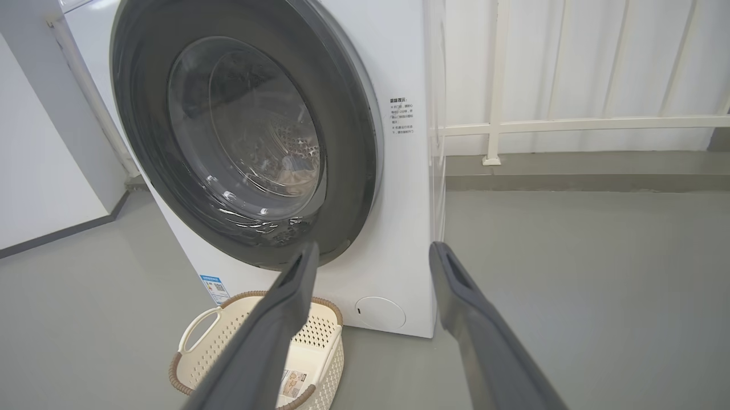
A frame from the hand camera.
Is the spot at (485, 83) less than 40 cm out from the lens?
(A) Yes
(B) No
B
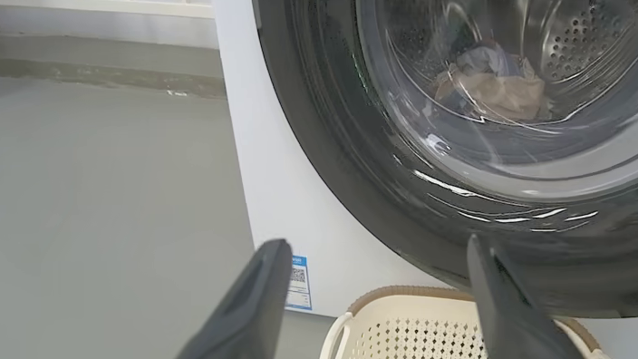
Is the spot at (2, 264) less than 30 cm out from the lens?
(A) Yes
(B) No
B
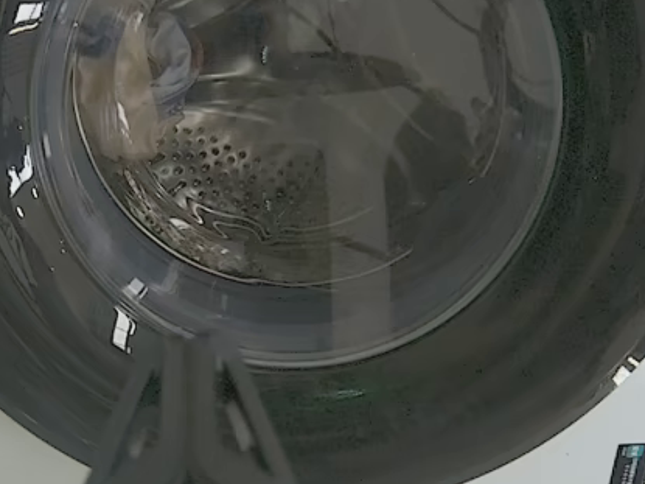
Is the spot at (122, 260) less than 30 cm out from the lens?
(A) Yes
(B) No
B
